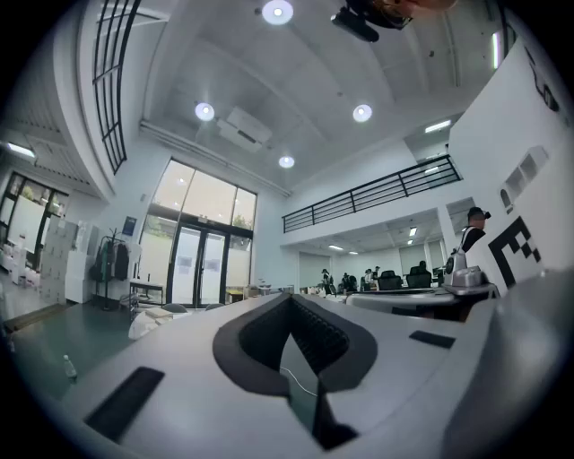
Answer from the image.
Judging from the image, how far is the surface at (322, 132) from the surface at (190, 229), in metres? Leave out the unit.
=> 5.66
Judging from the image, how far is the surface at (259, 225) from the surface at (344, 197), in metres? Leave out the unit.
=> 3.37
Judging from the image, how far is the surface at (165, 185) from the surface at (264, 285), in metres? Leave out the unit.
=> 4.63
camera-to-surface at (259, 225) minus camera-to-surface at (344, 197), in metres? Leave out the unit.
=> 1.03
